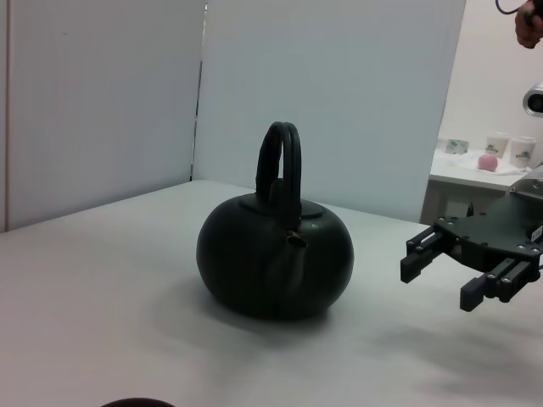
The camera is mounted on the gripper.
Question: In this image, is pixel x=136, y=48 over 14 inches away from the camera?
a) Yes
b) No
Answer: a

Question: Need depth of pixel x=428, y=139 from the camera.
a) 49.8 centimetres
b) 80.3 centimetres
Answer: b

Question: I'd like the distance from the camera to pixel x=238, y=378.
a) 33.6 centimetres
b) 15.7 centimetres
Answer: a

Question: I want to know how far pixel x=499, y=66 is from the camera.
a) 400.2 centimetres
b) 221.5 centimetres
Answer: b

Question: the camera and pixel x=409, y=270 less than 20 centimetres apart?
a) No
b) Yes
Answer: a

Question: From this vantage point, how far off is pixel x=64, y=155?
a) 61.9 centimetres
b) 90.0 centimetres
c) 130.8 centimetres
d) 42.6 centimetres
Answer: a

